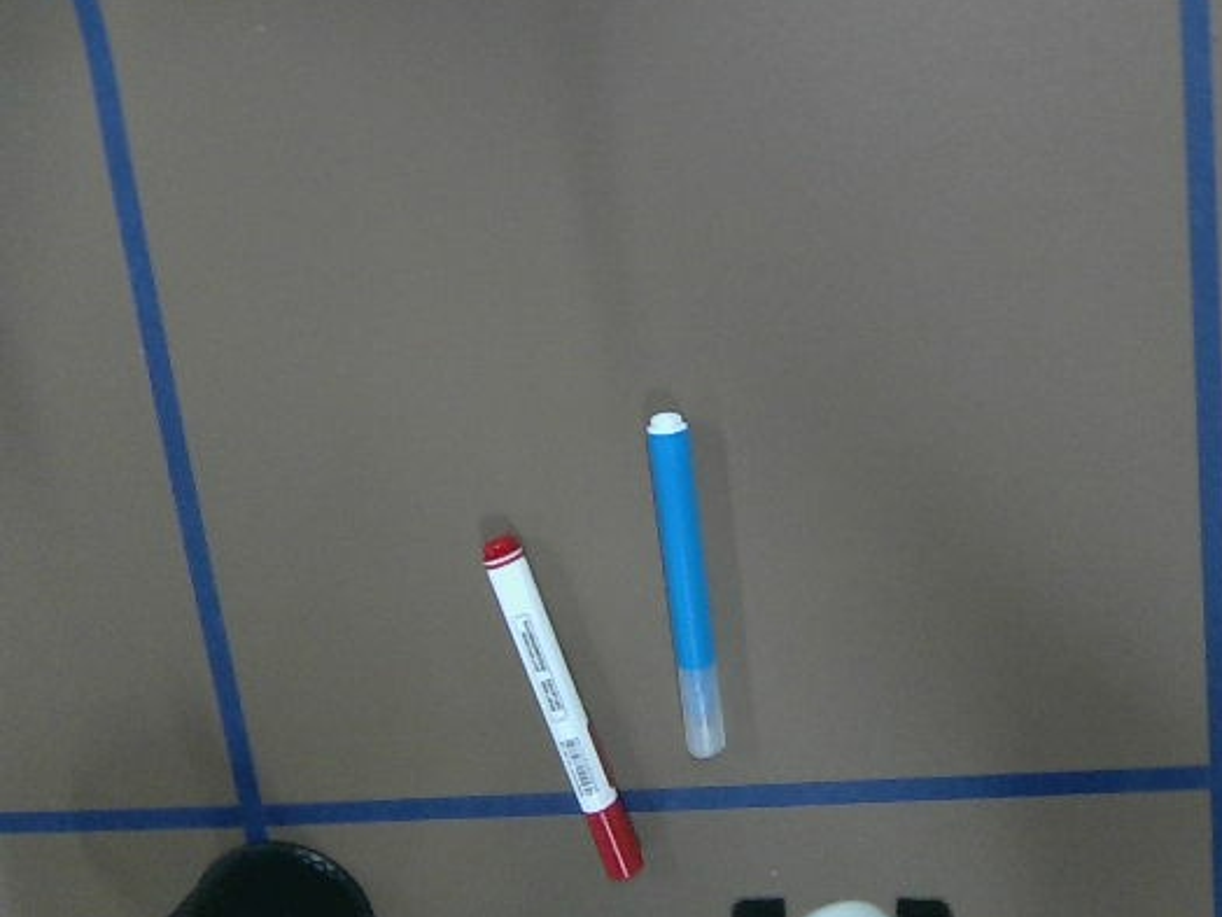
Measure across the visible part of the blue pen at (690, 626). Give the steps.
Real size ~ 13.5 cm
Opposite edges: (666, 413), (705, 756)
Size in the image = sqrt((705 - 666)**2 + (756 - 413)**2) = 345 px
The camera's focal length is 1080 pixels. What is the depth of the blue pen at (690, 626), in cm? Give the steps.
Depth = focal length * real size / size in the image = 1080 * 13.5 / 345 = 42.3 cm
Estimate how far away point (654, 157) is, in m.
0.385
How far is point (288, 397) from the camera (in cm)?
41.8
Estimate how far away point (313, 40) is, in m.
0.396
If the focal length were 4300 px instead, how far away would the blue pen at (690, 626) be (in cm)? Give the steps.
Depth = focal length * real size / size in the image = 4300 * 13.5 / 345 = 168.3 cm
